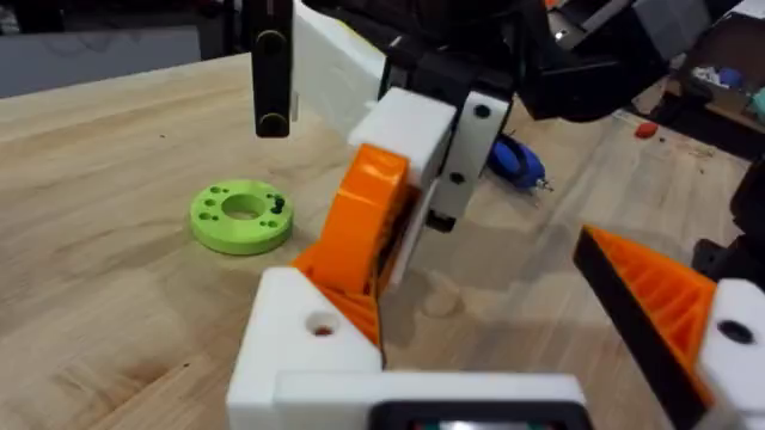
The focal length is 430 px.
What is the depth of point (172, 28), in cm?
139.4
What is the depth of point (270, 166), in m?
0.482
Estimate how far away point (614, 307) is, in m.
0.147
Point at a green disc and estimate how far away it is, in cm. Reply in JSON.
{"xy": [240, 214], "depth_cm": 40.4}
